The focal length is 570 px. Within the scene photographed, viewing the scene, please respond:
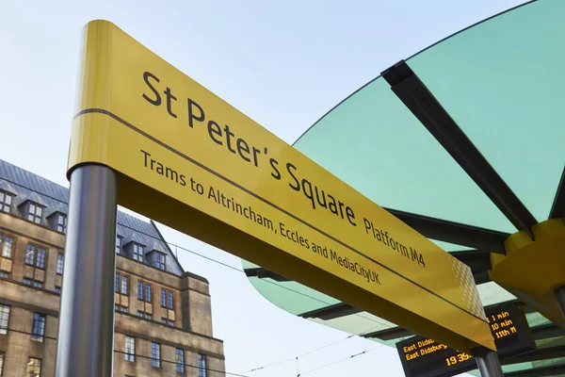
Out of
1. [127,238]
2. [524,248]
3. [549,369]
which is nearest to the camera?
[524,248]

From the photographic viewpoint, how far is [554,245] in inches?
228

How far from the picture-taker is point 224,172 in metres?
2.55

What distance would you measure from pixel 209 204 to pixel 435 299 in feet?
7.20

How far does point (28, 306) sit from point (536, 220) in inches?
1538

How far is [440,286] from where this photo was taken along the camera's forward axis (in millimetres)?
4121

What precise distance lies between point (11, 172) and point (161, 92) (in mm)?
49113

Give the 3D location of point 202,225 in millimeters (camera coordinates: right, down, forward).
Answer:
(-343, 160, 2461)

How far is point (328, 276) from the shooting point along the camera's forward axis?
295cm

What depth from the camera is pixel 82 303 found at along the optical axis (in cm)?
174

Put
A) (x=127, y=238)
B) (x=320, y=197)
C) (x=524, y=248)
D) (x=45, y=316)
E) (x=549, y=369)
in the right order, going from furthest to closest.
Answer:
1. (x=127, y=238)
2. (x=45, y=316)
3. (x=549, y=369)
4. (x=524, y=248)
5. (x=320, y=197)

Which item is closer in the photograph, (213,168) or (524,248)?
(213,168)

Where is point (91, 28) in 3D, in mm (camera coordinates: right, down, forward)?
(-787, -659, 2359)

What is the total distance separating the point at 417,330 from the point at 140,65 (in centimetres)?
269

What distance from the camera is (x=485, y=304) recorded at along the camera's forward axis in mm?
10125

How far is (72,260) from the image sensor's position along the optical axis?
1.82 meters

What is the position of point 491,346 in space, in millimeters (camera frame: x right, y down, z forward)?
(1684, 1274, 4617)

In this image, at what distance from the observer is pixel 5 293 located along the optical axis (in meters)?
37.9

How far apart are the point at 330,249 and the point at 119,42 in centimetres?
148

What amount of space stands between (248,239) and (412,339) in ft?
20.2

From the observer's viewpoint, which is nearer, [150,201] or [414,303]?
[150,201]

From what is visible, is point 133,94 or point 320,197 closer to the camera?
point 133,94

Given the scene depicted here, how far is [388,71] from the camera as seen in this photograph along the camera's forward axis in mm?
3658
